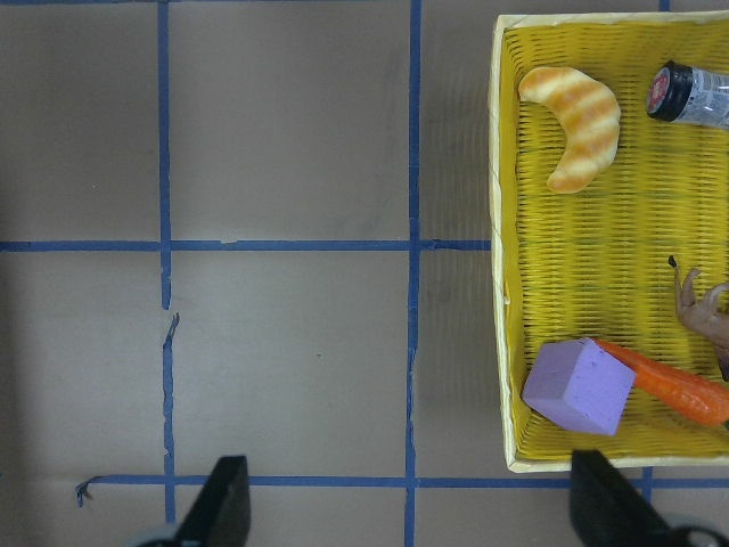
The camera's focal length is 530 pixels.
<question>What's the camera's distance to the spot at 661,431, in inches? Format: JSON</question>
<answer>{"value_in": 18.9}</answer>
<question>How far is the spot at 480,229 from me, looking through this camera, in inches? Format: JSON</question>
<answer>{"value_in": 20.1}</answer>
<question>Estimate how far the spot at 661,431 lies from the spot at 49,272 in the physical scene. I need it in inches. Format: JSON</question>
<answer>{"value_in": 23.7}</answer>
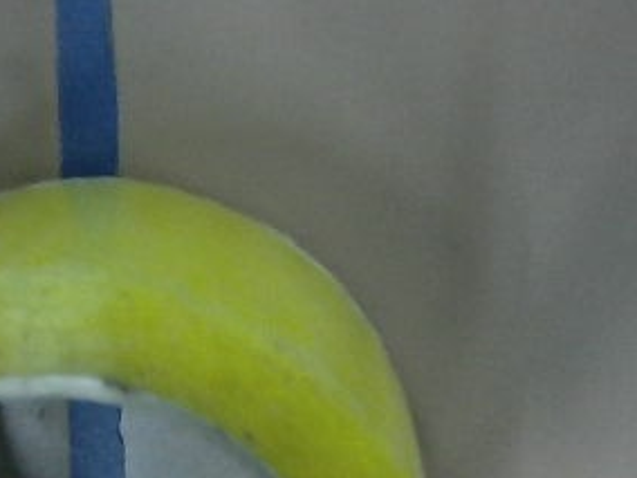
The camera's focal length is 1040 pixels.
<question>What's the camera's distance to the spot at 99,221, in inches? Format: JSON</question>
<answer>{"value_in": 5.9}</answer>
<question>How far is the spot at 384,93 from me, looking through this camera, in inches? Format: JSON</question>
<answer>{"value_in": 7.0}</answer>
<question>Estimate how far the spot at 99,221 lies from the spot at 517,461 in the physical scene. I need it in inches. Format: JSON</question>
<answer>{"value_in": 3.6}</answer>
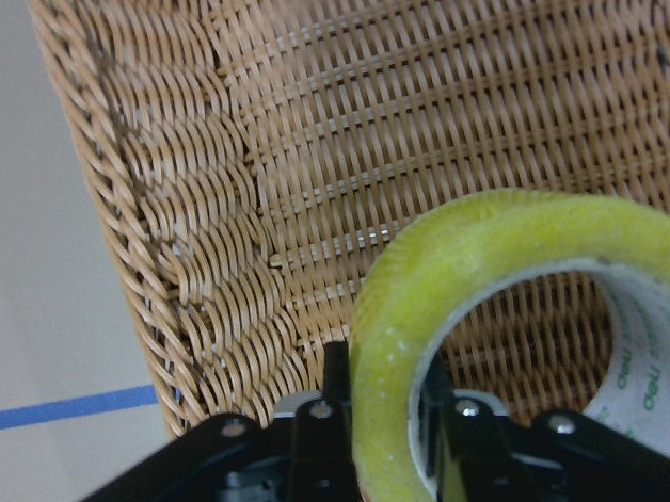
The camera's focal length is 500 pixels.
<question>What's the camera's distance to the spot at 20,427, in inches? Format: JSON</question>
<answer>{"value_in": 10.7}</answer>
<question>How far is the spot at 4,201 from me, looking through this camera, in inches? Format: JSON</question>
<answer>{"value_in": 9.8}</answer>
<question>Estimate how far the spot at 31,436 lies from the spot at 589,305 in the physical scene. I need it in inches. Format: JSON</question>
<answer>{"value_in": 11.5}</answer>
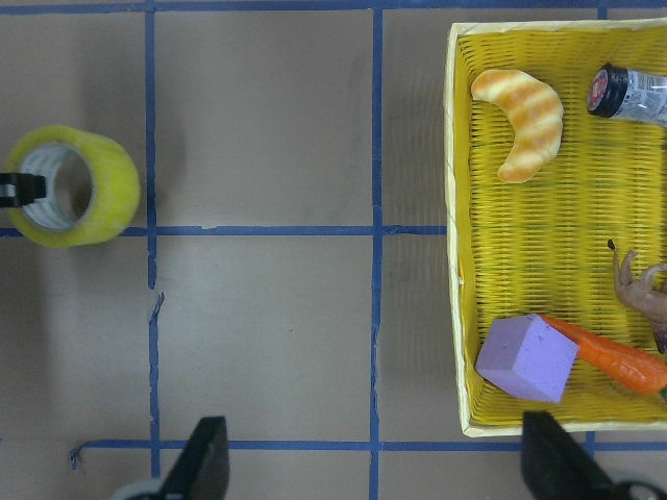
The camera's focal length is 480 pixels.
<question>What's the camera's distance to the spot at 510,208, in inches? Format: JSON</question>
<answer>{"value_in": 20.0}</answer>
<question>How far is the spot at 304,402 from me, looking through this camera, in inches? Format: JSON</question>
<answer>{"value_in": 20.8}</answer>
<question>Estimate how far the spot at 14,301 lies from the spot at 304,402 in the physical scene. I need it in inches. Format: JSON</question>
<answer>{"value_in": 13.3}</answer>
